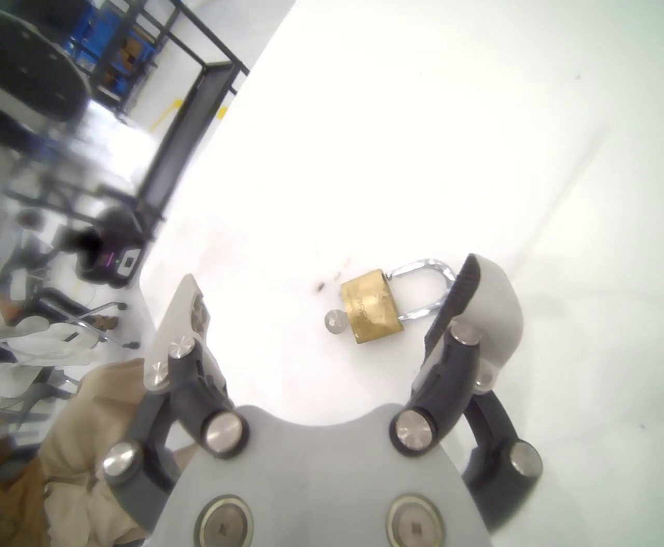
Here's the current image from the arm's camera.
The padlock at column 370, row 306 is how far from the camera, in cm? Approx. 17.6cm.
What depth would a depth sensor at the camera report for the spot at pixel column 265, row 125, in cm? Approx. 34.0cm.
Distance from the spot at pixel column 542, row 189 to the padlock at column 370, row 306, in cm? Approx. 13.2cm.
Which of these is closer to the viewer: the spot at pixel column 210, row 217 or the spot at pixel column 78, row 408? The spot at pixel column 210, row 217.
Where along the depth axis is the spot at pixel column 545, row 193, counting from the camera, in cm? Approx. 14.6cm.
Please give distance of the spot at pixel column 210, row 217 from the spot at pixel column 545, row 193. I need it in cm. Approx. 37.3cm.
